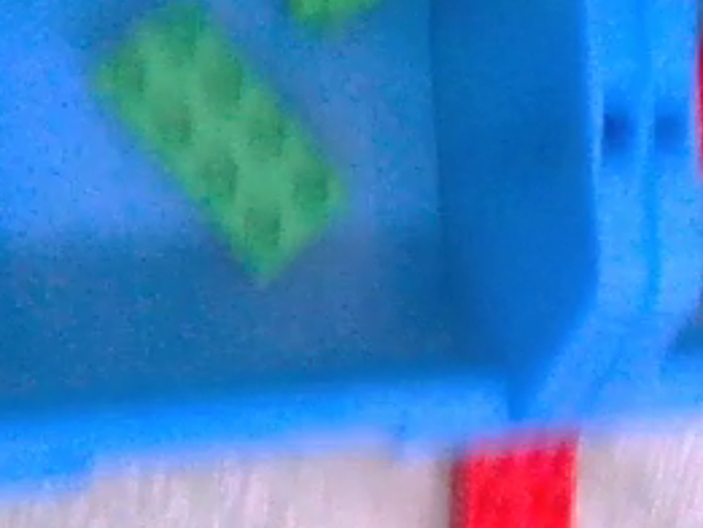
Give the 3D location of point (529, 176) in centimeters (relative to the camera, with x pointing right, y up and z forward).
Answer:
(4.0, 1.9, 23.4)

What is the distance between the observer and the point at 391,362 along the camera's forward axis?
0.291 meters

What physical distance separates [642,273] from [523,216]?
0.047 m

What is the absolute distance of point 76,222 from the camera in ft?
0.942

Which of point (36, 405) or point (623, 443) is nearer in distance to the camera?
point (36, 405)

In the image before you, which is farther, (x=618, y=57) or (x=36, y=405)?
(x=36, y=405)

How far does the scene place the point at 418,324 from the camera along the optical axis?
29.9 centimetres

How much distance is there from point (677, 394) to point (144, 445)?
0.128 m

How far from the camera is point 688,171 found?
198mm

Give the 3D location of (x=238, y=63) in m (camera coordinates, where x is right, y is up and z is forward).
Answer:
(-0.027, 0.050, 0.276)

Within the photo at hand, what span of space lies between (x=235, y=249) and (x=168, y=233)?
0.70 inches

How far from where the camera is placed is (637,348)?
0.214m

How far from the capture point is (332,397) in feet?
0.804

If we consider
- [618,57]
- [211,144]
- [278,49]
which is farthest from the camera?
[278,49]

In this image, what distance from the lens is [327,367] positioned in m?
0.294

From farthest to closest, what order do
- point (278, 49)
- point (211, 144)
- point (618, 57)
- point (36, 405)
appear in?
point (278, 49)
point (211, 144)
point (36, 405)
point (618, 57)

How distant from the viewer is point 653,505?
0.314m

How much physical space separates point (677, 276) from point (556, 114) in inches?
1.67

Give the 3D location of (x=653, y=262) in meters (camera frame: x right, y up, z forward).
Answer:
(0.058, 0.000, 0.197)

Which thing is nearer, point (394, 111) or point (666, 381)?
point (666, 381)

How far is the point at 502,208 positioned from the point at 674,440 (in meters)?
0.112

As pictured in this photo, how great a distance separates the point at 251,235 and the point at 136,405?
2.19 inches

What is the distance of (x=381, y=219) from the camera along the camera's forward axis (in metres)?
0.299
